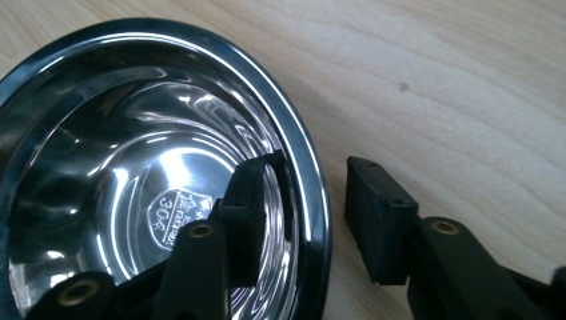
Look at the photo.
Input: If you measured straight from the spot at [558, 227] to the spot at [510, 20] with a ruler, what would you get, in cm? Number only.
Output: 8.0
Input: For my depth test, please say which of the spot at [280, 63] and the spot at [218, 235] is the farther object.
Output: spot at [280, 63]
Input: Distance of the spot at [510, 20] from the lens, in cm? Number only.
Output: 11.4
